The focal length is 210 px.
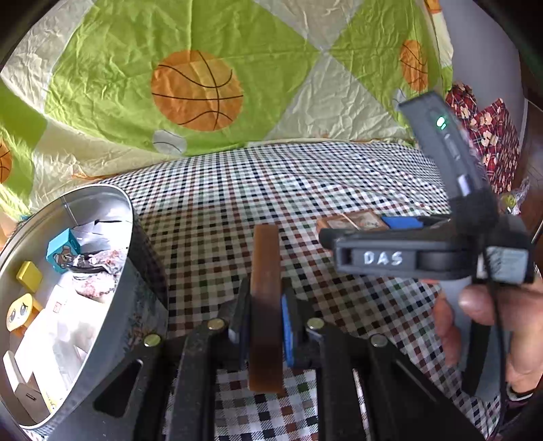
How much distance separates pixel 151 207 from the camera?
24.9cm

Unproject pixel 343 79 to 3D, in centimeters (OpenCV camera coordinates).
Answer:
(16.1, -31.5, 32.0)

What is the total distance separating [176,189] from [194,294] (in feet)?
0.598

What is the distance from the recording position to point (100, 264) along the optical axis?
12.7 cm

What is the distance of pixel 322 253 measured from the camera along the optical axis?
19.0 centimetres

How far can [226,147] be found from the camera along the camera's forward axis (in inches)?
14.88

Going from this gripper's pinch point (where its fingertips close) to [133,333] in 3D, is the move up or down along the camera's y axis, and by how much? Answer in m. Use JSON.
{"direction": "down", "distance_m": 0.022}

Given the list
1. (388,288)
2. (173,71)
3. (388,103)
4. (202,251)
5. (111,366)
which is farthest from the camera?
(388,103)

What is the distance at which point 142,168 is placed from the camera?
34.8 centimetres

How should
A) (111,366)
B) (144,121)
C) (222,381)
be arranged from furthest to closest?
(144,121) > (222,381) > (111,366)

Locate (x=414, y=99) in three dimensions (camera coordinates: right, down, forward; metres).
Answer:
(0.081, -0.072, 0.073)

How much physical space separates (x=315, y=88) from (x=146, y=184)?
357mm

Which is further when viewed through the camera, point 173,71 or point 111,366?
point 173,71

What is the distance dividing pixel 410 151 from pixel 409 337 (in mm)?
468

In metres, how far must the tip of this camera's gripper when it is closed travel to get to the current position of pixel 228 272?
0.054

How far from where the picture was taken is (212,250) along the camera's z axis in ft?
0.633

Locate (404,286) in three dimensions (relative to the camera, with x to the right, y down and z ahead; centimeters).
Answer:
(12.8, 5.0, 15.6)

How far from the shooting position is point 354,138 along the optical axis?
427 millimetres

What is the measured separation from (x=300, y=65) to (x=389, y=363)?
1.384 ft

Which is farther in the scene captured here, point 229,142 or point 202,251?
point 229,142

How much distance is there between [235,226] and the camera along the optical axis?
0.719ft

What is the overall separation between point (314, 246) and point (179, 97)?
31.0 centimetres

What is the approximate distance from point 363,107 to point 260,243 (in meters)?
0.445

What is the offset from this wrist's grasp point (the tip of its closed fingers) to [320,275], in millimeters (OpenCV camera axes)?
(47, 3, 40)

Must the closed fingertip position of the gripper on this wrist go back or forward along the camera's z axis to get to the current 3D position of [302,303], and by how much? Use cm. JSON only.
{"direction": "back", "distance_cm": 3.7}

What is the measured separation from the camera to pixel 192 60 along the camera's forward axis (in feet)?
0.750

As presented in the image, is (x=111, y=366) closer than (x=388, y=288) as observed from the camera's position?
Yes
